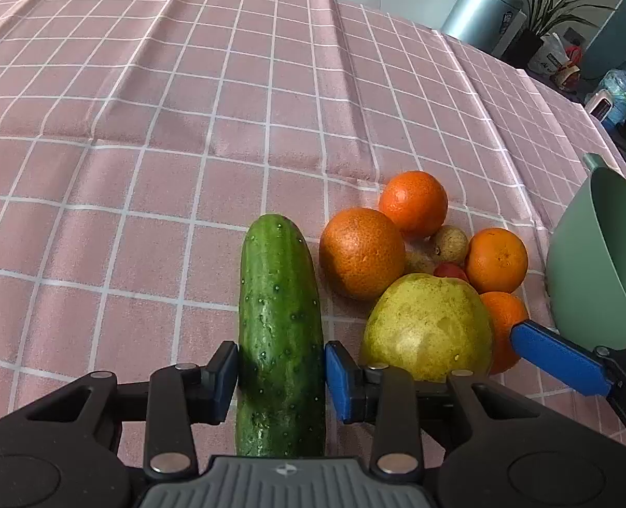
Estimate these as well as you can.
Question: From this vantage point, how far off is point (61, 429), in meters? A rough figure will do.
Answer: 0.06 m.

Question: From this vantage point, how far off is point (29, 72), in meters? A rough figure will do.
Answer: 0.22 m.

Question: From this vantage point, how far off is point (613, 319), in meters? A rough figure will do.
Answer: 0.18 m.

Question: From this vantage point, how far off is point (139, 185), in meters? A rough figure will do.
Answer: 0.20 m.

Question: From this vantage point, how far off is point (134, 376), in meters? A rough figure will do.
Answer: 0.16 m.

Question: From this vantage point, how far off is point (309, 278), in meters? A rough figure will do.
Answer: 0.16 m.

